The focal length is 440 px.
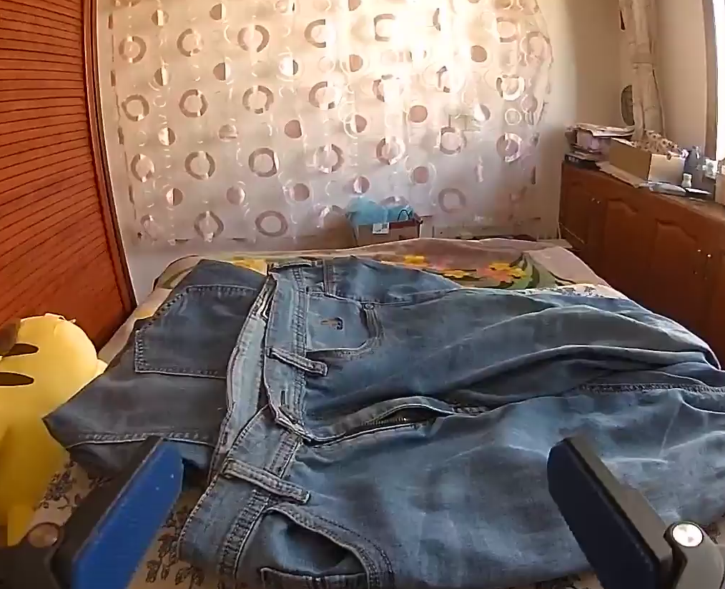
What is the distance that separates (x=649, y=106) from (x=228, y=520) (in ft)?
7.76

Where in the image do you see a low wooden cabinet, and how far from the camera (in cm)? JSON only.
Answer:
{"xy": [690, 246], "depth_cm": 130.1}

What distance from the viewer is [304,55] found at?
1868 millimetres

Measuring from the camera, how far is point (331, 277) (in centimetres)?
51.5

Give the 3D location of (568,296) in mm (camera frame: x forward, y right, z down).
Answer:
(548, 277, 0)

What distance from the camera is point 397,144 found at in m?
2.10

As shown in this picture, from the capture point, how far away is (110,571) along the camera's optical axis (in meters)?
0.06

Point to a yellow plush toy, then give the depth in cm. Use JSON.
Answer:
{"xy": [11, 411], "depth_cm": 48.7}

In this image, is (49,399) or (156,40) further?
(156,40)

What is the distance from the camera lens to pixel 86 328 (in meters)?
1.01

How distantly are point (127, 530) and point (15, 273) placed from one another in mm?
953

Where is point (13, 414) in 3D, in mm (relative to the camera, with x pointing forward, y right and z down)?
(486, -525, 172)

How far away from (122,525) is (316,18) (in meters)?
2.21

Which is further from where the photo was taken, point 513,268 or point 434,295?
point 513,268

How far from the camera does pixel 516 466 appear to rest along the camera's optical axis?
0.896ft

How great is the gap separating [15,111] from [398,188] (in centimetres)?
178.1

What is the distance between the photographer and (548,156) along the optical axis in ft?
7.08

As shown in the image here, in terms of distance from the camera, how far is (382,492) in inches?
10.39

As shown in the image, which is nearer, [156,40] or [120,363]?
[120,363]
